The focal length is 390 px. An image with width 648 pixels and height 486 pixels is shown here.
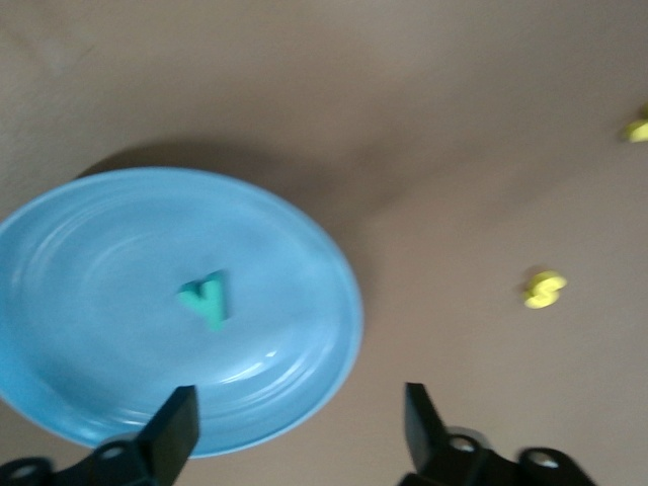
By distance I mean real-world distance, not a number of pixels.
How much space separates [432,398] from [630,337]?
0.548 ft

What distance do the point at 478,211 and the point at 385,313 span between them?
0.087m

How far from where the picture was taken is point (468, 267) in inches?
9.87

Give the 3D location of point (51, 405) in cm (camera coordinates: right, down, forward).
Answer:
(-15.8, 9.0, 22.3)

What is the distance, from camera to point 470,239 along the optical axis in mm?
240

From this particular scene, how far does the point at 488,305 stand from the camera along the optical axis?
269mm

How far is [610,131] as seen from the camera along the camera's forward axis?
220 mm

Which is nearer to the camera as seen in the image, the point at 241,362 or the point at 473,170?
the point at 473,170

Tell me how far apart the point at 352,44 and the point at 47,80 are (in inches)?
5.21

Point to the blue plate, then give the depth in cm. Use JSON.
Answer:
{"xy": [324, 304], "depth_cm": 23.2}

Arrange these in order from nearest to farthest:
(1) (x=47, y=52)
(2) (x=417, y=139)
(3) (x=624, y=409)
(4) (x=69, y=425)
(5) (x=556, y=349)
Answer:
(1) (x=47, y=52) → (2) (x=417, y=139) → (4) (x=69, y=425) → (5) (x=556, y=349) → (3) (x=624, y=409)

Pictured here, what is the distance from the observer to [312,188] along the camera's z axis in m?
0.207

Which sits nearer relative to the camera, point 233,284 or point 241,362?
point 233,284

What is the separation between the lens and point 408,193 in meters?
0.218

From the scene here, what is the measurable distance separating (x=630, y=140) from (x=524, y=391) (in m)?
0.207

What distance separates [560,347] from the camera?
0.999ft

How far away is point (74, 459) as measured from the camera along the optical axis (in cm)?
27.6

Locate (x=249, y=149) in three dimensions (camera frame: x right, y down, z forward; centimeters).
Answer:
(-3.8, -4.8, 19.2)
